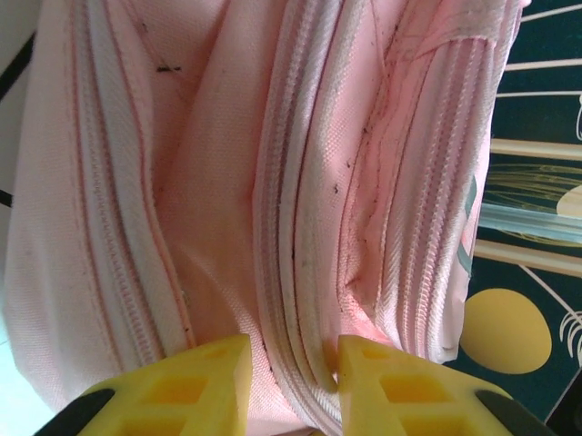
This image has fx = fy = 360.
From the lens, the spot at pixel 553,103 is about 53.2 centimetres away.
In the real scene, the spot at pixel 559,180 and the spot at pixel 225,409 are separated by 82.0 centimetres, point to point.
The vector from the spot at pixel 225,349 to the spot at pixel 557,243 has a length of 94.2 centimetres.
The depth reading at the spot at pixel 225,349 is 8.1 centimetres.
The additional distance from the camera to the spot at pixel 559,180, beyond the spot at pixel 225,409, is 61.7 centimetres.
